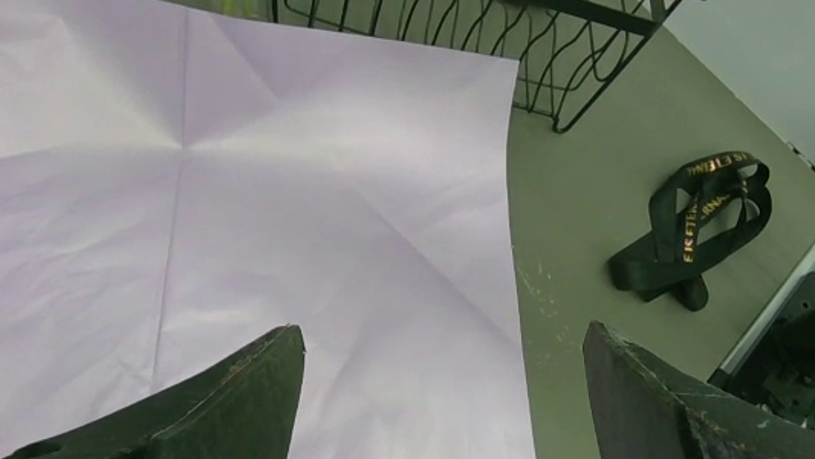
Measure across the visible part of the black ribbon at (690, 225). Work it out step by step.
Physical size ≈ 9.3 cm
Endpoints: (652, 196), (728, 254)
Apparent size = √((728 - 652)² + (254 - 196)²) = 96 px
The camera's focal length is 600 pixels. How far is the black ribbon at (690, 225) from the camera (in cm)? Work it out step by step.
Depth = focal length · physical size / apparent size = 600 · 9.3 / 96 = 58.1 cm
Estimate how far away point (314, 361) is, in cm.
42.3
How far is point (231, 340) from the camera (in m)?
0.411
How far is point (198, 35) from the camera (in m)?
0.426
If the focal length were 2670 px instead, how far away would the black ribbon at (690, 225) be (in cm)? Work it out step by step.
Depth = focal length · physical size / apparent size = 2670 · 9.3 / 96 = 258.7 cm
